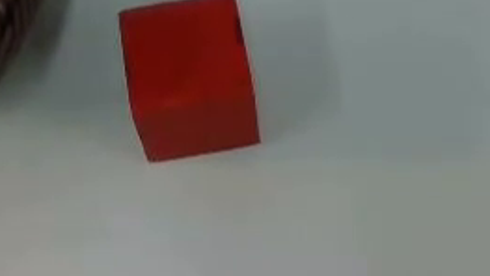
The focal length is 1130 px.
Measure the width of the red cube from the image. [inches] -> Approximately 1.9 inches
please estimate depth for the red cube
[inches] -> Approximately 17.7 inches
